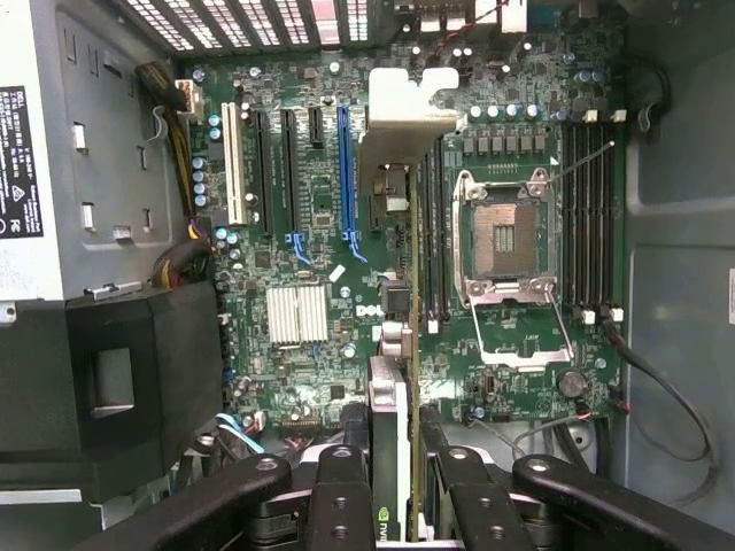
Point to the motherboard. (x=299, y=230)
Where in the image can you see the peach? I don't see any peach in this image.
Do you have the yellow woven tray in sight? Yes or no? no
